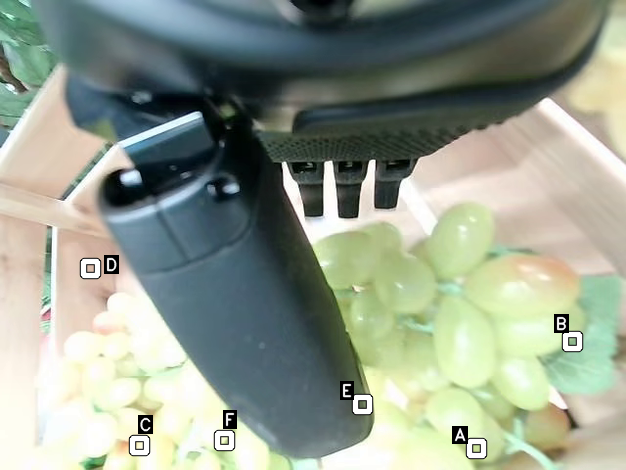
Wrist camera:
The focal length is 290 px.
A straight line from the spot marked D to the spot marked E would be 16.3 inches long.
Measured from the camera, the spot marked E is 3.7 inches away.
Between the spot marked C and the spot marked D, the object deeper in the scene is the spot marked D.
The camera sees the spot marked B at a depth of 5.5 inches.
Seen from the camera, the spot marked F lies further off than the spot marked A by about 1.1 inches.
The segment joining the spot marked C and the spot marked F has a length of 2.4 inches.
